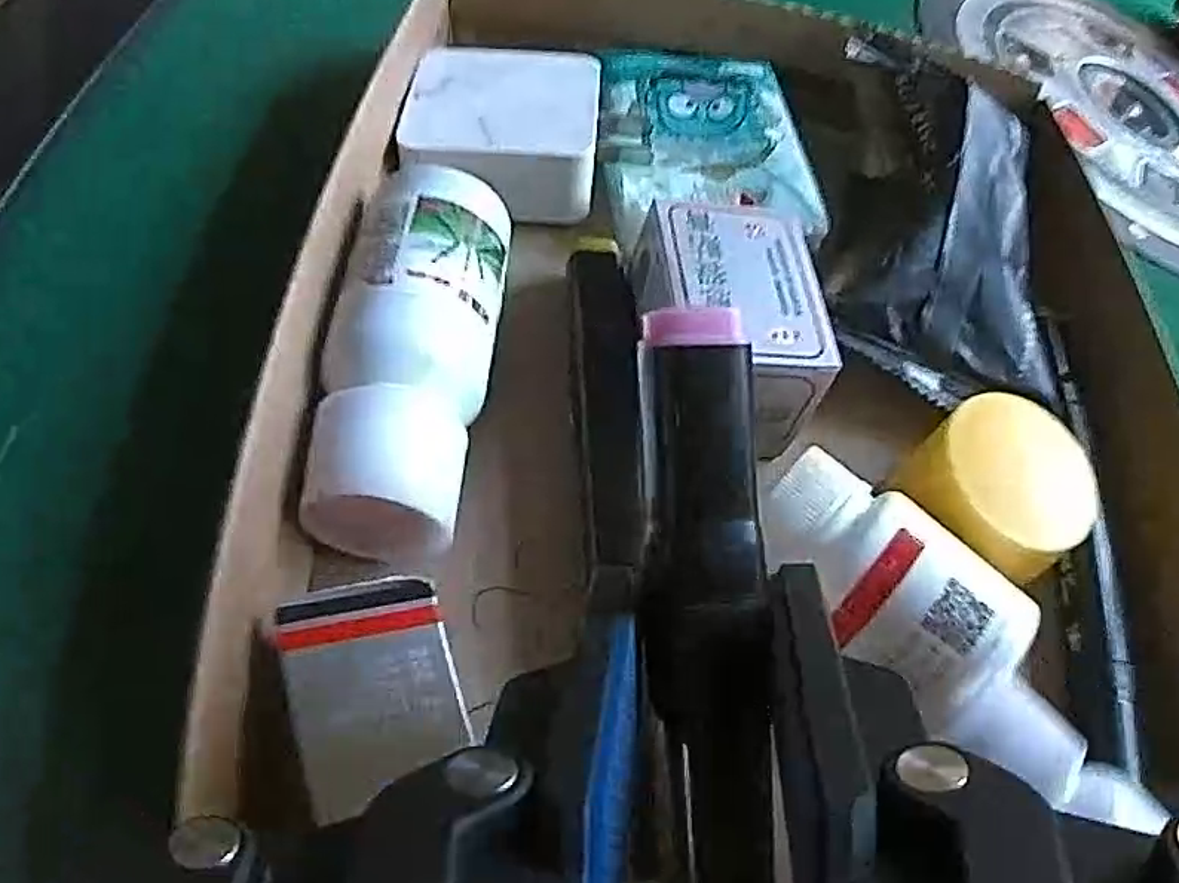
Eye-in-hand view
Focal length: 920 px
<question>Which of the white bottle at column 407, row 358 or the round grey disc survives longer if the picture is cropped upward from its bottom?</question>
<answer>the round grey disc</answer>
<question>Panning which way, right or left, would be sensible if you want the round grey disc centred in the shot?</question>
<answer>right</answer>
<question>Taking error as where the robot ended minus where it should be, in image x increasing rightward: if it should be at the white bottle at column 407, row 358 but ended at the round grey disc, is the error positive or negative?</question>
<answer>positive</answer>
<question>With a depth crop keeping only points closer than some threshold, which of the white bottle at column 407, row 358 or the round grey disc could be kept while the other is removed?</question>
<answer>the white bottle</answer>
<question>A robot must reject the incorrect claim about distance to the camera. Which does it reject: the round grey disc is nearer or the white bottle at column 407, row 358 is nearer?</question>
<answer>the round grey disc is nearer</answer>
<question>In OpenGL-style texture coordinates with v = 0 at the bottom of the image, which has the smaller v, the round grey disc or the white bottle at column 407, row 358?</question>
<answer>the white bottle</answer>
